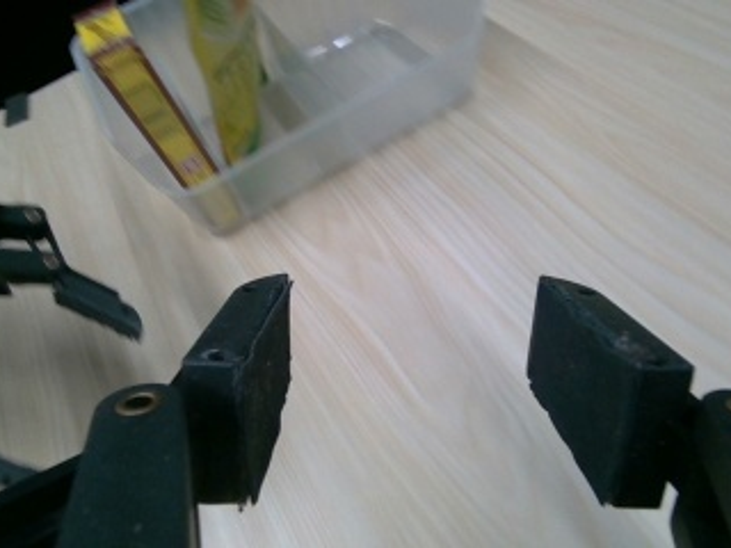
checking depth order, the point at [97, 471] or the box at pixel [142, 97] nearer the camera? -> The point at [97, 471] is closer to the camera.
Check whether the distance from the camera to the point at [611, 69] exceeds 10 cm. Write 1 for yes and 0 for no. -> 1
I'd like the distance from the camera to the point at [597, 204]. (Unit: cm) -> It's roughly 28.1 cm from the lens.
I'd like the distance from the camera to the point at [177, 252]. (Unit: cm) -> 32.4 cm, roughly.
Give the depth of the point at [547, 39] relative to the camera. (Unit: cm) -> About 36.6 cm.
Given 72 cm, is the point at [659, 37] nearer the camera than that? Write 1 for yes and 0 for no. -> 1
